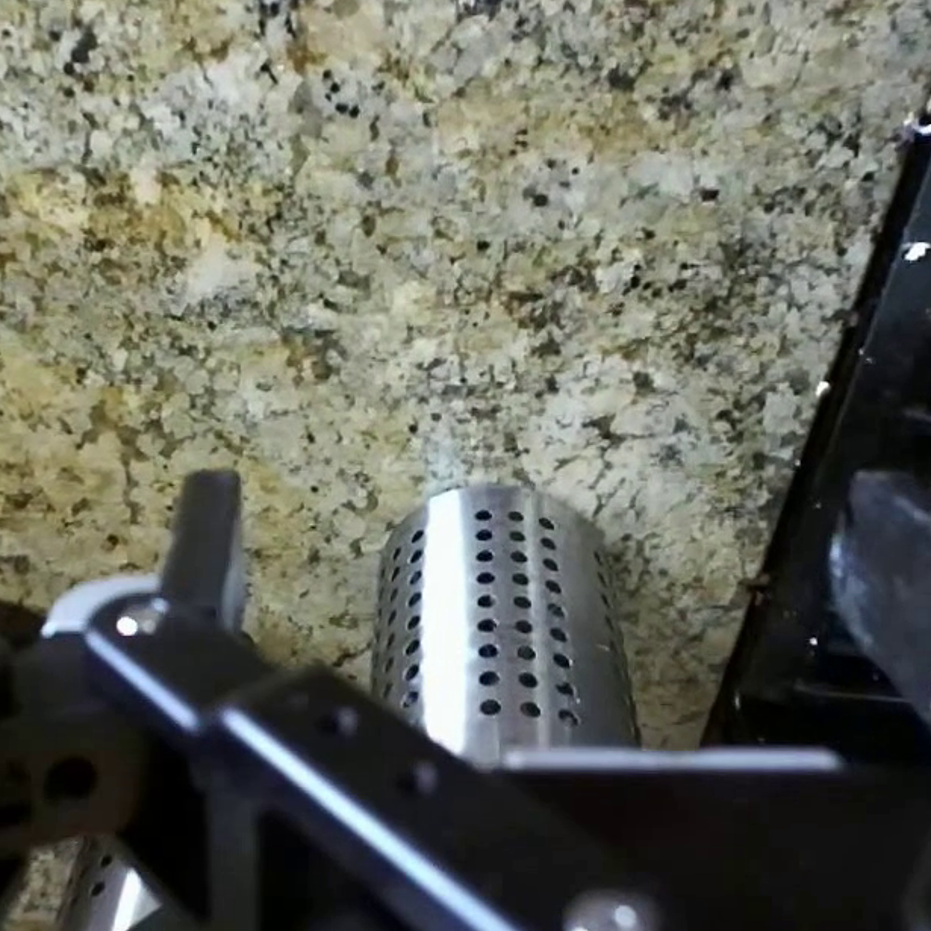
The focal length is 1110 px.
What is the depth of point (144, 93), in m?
0.462
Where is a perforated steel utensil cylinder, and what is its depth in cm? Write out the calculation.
Location: (497, 638)
Endpoints: (374, 639), (614, 607)
Span in pixels = sqrt((614 - 374)**2 + (639 - 607)**2) = 242 px
Actual span ~ 10.9 cm
Distance from the camera = focal length * actual span / span in pixels = 1110 * 10.9 / 242 = 50.0 cm
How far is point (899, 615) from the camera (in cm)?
14.3
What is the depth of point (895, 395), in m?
0.487
